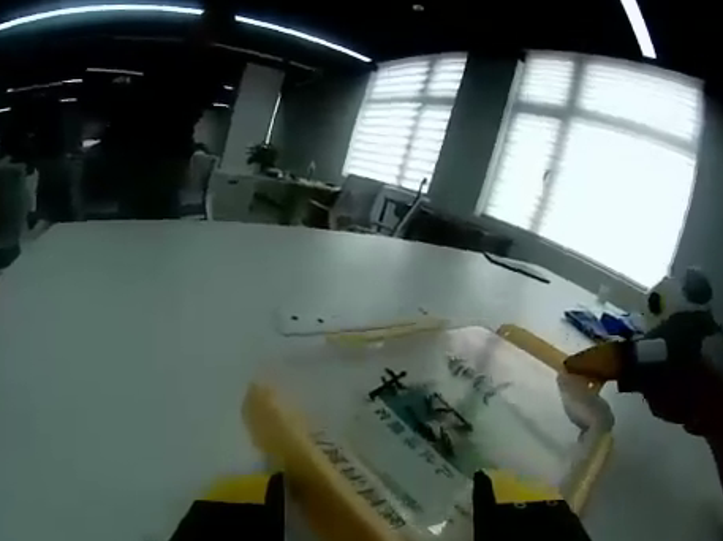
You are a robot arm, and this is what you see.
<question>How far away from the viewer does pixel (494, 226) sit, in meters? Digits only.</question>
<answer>2.716</answer>
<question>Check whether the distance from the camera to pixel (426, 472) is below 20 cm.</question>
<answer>yes</answer>
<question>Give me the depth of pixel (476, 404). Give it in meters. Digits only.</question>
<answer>0.173</answer>
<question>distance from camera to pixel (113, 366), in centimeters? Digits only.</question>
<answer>24.1</answer>
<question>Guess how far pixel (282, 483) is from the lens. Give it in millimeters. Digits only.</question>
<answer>95</answer>
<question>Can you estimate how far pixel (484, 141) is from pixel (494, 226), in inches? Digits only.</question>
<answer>32.7</answer>
